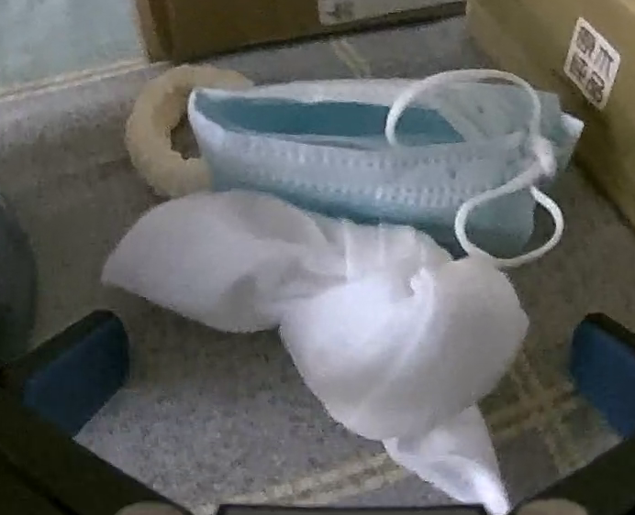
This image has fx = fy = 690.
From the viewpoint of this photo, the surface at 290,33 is 21.9 centimeters away.
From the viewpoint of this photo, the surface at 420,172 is 13.9 centimeters away.
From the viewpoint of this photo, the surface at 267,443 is 14.3 centimeters away.
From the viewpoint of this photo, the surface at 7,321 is 15.1 centimeters away.
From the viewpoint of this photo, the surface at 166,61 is 21.9 centimeters away.
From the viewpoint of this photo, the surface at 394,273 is 12.5 centimeters away.
